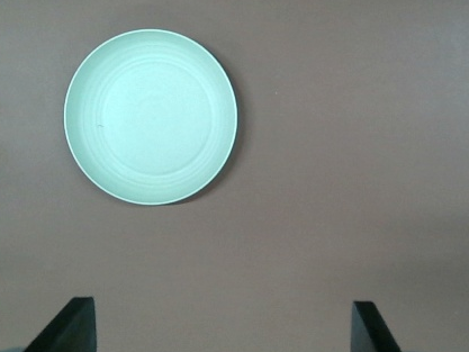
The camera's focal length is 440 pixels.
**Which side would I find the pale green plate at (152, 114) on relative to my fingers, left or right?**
Left.

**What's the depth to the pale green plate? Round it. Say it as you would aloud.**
Fifty-eight centimetres.

